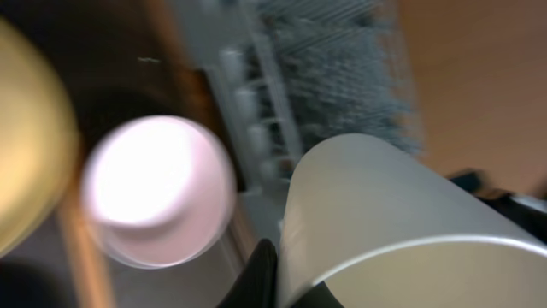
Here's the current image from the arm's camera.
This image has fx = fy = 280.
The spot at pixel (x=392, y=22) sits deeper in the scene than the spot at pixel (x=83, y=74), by 39.4 centimetres.
